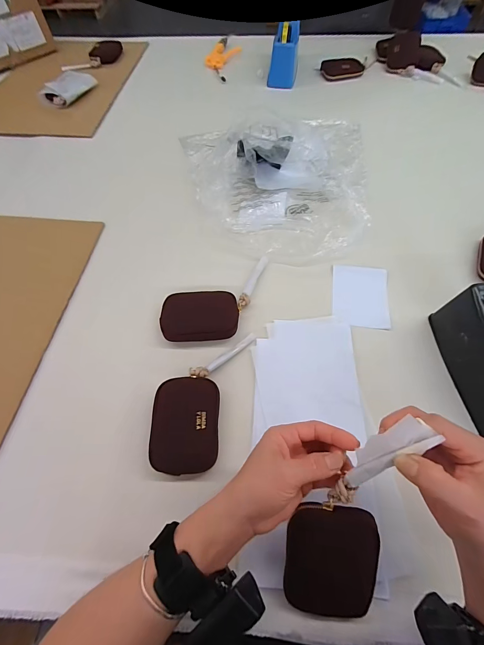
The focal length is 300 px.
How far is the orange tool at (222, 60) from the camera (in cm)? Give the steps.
Edges: (240, 48), (218, 78)
Real size across the view: about 11.4 cm
Apparent size = sqrt((240 - 218)^2 + (78 - 48)^2) = 37 px
Distance from the camera = focal length * real size / apparent size = 300 * 11.4 / 37 = 92.4 cm
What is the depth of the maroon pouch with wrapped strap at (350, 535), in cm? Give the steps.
Edges: (408, 416), (320, 616)
Real size across the view: about 19.9 cm
Apparent size = sqrt((408 - 320)^2 + (616 - 416)^2) = 219 px
Distance from the camera = focal length * real size / apparent size = 300 * 19.9 / 219 = 27.3 cm
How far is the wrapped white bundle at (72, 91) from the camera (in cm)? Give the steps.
Edges: (47, 102), (88, 73)
Real size across the view: about 13.5 cm
Apparent size = sqrt((88 - 47)^2 + (102 - 73)^2) = 50 px
Distance from the camera = focal length * real size / apparent size = 300 * 13.5 / 50 = 81.0 cm
